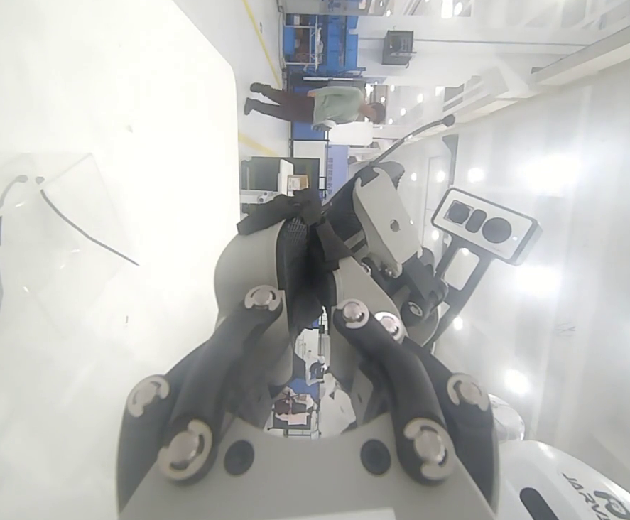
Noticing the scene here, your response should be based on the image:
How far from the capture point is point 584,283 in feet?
12.713

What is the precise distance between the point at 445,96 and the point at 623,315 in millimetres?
4129

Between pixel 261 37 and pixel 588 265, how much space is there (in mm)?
4862

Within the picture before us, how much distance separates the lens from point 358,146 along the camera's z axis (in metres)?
6.122

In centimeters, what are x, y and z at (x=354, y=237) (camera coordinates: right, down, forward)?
(2.2, -1.4, 17.5)

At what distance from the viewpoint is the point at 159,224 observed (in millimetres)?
413

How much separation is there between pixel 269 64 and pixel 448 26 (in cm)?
261.7

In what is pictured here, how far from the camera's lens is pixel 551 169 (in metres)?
4.155

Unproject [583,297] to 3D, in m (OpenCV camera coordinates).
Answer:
(3.250, 0.421, 3.883)

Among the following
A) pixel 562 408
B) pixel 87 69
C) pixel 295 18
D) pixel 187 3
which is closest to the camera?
pixel 87 69

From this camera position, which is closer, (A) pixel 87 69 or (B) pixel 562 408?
(A) pixel 87 69

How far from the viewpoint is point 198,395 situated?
7.2 centimetres

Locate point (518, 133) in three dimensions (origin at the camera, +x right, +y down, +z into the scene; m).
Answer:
(3.052, -1.923, 4.565)

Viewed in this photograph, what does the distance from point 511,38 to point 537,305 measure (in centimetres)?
370.0

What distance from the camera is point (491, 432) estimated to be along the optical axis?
0.071m

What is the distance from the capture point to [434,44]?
4.358 metres

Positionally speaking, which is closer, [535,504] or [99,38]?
[99,38]

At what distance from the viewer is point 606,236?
142.62 inches

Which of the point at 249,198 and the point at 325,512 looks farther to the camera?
the point at 249,198

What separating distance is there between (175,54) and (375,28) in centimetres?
515.1

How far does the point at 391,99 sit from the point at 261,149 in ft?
12.197

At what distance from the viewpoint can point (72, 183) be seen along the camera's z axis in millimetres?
263

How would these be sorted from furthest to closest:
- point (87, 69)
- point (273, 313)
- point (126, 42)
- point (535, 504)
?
1. point (535, 504)
2. point (126, 42)
3. point (87, 69)
4. point (273, 313)
